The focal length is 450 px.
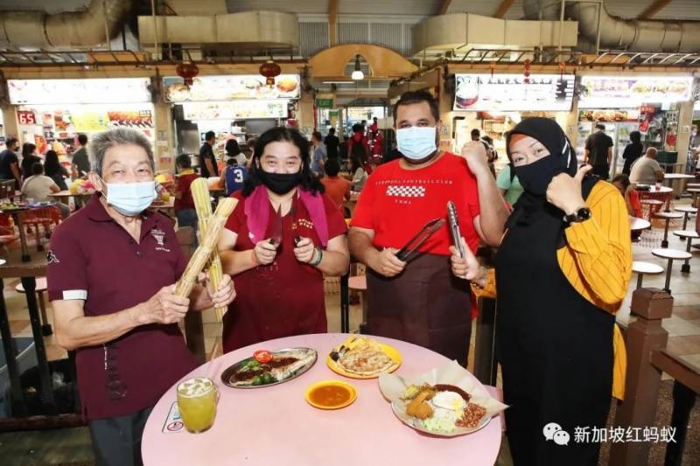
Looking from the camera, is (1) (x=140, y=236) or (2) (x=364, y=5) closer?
(1) (x=140, y=236)

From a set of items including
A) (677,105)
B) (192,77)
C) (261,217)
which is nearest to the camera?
(261,217)

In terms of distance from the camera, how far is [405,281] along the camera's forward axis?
2152mm

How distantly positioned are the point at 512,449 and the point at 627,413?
0.48 m

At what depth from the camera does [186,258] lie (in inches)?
86.0

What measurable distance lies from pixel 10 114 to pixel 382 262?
10717 mm

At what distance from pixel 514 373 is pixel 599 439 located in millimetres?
368

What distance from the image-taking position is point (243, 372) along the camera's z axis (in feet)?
5.39

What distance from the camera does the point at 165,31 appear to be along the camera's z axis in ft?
30.1

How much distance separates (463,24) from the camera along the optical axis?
9.87 metres

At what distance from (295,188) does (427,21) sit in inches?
379

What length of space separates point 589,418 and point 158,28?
10070mm

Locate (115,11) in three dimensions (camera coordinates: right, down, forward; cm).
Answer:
(-480, -452, 918)

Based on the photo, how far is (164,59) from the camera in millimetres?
9641

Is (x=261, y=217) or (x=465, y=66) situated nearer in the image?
(x=261, y=217)

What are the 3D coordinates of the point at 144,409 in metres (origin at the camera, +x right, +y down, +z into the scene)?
(-0.78, 0.67, 1.70)

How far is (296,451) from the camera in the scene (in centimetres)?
128

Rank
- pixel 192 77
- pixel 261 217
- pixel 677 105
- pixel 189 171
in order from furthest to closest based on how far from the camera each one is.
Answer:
pixel 677 105
pixel 192 77
pixel 189 171
pixel 261 217

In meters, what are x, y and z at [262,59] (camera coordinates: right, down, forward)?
(-1.89, -3.72, 9.66)

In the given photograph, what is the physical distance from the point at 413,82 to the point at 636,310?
34.1 ft

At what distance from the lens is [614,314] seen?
1.63 m

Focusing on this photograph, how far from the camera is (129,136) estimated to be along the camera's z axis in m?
1.70
